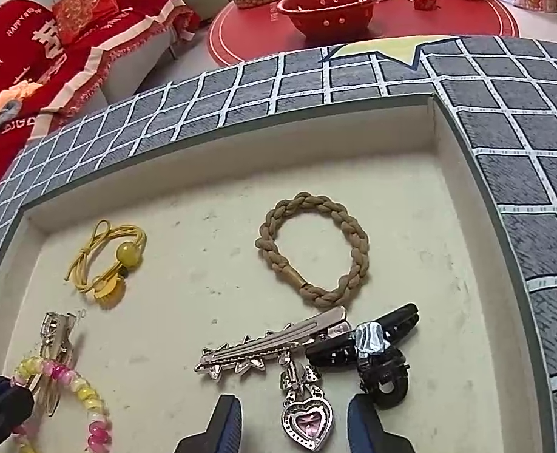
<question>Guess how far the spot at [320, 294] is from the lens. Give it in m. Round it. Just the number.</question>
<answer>0.15</answer>
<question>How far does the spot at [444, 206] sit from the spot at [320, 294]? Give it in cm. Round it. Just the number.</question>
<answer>8</answer>
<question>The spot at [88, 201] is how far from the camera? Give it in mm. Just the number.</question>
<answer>234</answer>
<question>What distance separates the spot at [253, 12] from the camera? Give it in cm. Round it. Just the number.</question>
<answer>86</answer>
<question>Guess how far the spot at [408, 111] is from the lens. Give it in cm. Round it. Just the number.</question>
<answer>18</answer>
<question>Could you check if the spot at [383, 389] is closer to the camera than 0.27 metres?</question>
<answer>Yes</answer>
